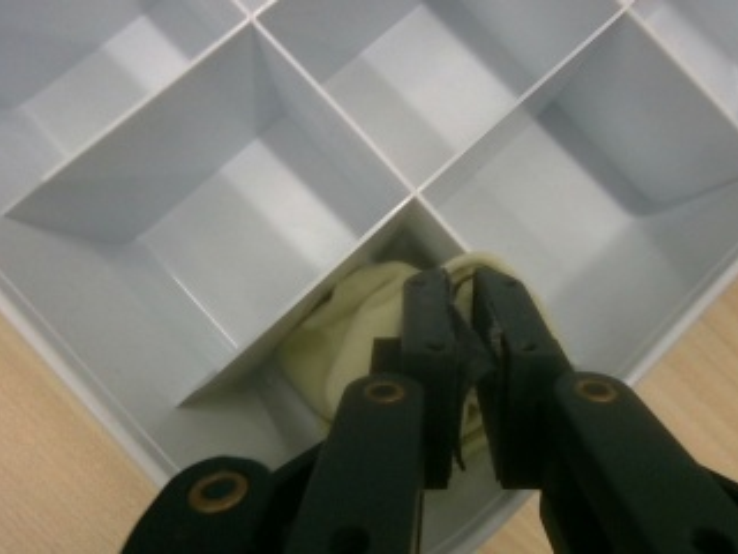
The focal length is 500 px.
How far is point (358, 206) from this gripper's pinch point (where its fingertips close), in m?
0.080

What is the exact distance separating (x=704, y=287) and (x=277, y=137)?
0.143m

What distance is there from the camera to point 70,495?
6.87 inches

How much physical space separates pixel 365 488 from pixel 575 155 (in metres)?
0.167

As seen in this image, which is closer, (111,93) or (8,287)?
(8,287)

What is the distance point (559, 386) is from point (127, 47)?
191mm

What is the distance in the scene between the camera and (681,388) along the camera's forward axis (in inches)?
6.92

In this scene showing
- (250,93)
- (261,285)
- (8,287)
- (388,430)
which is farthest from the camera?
(261,285)

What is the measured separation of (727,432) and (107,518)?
22.1 cm

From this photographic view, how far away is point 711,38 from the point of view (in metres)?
0.188

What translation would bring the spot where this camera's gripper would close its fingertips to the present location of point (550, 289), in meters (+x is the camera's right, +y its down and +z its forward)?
(0.048, -0.002, 0.067)

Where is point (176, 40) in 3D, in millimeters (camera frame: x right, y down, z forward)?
(-69, -85, 187)

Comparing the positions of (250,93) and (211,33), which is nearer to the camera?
(250,93)

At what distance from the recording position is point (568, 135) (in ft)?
0.603

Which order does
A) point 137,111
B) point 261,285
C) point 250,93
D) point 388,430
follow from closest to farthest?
1. point 388,430
2. point 137,111
3. point 250,93
4. point 261,285

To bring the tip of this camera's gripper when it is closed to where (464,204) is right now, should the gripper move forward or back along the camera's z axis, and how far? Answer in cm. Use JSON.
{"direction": "forward", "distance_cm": 7.0}

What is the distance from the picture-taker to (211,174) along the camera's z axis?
0.181 meters

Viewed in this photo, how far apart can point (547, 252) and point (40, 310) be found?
15.2 centimetres

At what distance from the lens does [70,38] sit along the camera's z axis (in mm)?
175

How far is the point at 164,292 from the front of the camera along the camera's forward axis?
174 mm

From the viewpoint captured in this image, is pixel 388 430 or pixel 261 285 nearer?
pixel 388 430

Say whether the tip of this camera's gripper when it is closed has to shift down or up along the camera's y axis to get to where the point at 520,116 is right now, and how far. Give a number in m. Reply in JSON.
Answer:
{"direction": "up", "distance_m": 0.057}

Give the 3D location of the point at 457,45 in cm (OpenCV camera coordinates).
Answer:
(3.4, -8.8, 18.8)

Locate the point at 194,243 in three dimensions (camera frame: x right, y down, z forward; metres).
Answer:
(-0.060, -0.012, 0.180)

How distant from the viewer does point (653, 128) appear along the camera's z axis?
0.159 m

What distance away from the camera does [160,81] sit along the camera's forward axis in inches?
7.34

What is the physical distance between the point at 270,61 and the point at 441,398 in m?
0.114
